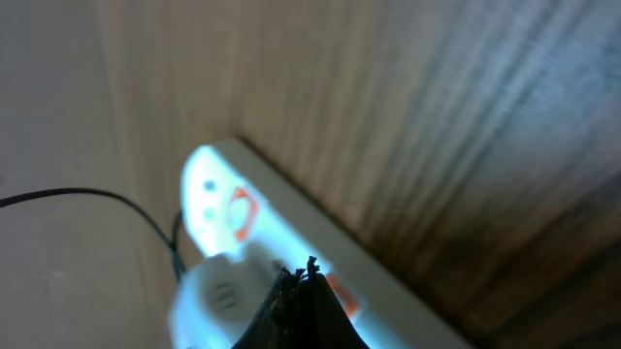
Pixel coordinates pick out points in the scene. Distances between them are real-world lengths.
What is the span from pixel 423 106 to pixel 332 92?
3.4 centimetres

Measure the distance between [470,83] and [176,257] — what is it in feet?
1.067

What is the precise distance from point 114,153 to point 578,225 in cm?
45.6

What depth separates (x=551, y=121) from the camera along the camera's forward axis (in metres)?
0.067

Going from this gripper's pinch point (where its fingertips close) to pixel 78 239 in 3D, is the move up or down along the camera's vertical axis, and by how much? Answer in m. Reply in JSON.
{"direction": "down", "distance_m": 0.061}

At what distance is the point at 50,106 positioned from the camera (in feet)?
1.081

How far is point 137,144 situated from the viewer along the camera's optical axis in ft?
1.062

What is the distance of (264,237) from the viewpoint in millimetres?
127

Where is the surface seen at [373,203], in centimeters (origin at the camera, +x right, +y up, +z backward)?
(2.3, -1.1, -11.1)

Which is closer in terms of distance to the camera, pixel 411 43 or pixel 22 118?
pixel 411 43

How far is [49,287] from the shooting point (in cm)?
46.0

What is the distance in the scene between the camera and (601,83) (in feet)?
0.197

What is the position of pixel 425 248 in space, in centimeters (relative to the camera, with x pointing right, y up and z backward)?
(3.7, -2.4, -10.0)

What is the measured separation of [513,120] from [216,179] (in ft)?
0.388

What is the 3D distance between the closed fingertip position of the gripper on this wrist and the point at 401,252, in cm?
3.5

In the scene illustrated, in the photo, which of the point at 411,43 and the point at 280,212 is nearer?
the point at 411,43

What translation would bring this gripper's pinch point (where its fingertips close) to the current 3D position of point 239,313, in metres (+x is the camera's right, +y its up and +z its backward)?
(-0.022, -0.012, -0.009)

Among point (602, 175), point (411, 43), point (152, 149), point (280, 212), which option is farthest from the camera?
point (152, 149)

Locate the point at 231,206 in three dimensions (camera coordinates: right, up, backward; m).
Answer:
(-0.034, -0.015, -0.140)

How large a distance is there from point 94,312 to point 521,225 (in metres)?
0.678

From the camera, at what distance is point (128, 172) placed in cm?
38.6

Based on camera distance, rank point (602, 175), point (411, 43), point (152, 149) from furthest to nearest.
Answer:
point (152, 149)
point (411, 43)
point (602, 175)

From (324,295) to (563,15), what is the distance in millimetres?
77

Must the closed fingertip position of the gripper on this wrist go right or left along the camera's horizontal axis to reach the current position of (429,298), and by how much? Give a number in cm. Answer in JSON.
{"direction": "right", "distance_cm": 4.0}

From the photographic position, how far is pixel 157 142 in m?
0.271

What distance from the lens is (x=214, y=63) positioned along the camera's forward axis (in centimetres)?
16.5

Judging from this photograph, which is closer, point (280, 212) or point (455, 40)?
point (455, 40)
